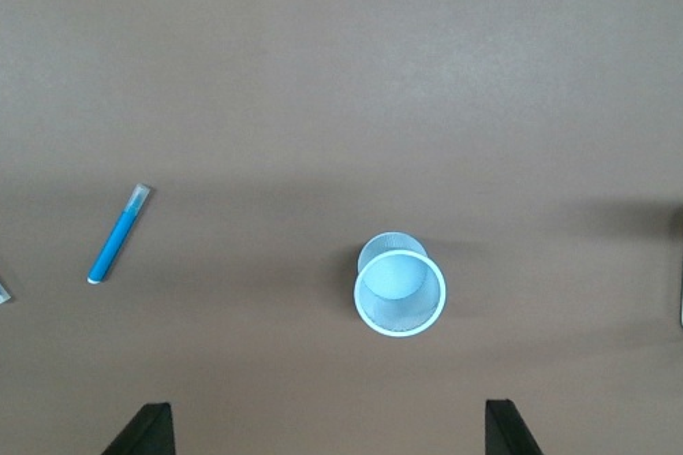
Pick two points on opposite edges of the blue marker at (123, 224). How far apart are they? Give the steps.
Physical size ≈ 13.1 cm
Edge pixels: (91, 284), (144, 186)
Apparent size = √((144 − 91)² + (284 − 186)²) = 111 px
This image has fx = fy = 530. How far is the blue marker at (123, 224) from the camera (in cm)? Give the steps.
Distance = focal length × physical size ÷ apparent size = 530 × 13.1 ÷ 111 = 62.5 cm
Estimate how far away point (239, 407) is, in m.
0.65
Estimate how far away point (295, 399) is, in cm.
64.9
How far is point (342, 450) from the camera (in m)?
0.66
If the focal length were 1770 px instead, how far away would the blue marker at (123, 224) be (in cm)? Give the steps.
Distance = focal length × physical size ÷ apparent size = 1770 × 13.1 ÷ 111 = 208.9 cm
